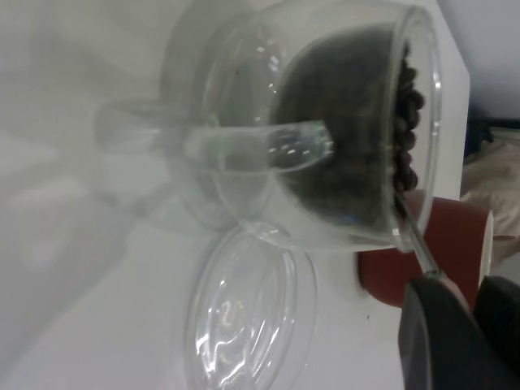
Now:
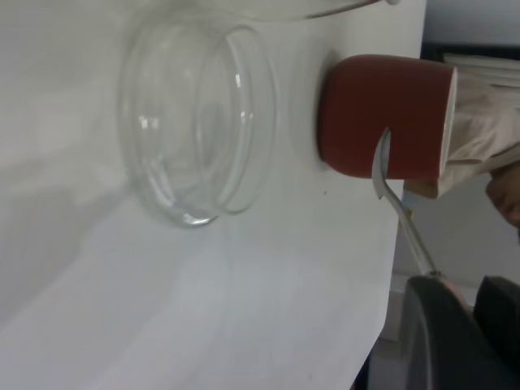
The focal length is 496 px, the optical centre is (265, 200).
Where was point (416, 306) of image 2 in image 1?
on the gripper
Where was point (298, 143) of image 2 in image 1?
[339, 277]
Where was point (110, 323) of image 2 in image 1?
out of view
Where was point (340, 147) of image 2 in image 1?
[380, 279]
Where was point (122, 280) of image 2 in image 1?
out of view
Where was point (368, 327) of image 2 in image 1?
out of view
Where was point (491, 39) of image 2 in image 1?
out of view
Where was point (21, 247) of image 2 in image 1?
out of view
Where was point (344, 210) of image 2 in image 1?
[387, 319]
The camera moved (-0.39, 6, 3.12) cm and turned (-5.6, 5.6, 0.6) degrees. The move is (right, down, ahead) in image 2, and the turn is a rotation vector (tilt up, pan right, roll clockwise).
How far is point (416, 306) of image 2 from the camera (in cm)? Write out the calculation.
In image 1: it moves with the camera, so can't triangulate
Estimated depth ≈ 11.5 cm
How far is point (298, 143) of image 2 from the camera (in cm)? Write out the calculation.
In image 1: (339, 277)
Lens distortion: small
With the camera's turn undone = (339, 277) rotated by (5.6, -5.6, -0.6) degrees = (290, 227)
Shift in y = 227 - 143 = 84 px
Pixels from centre = 227 - 200 = 27 px
Depth = (focal length · move down - pixels from centre · move ahead) / shift = (496 · 6 - 27 · 3.12) / 84 = (2976 - 84.24) / 84 = 2891.76 / 84 = 34.4 cm
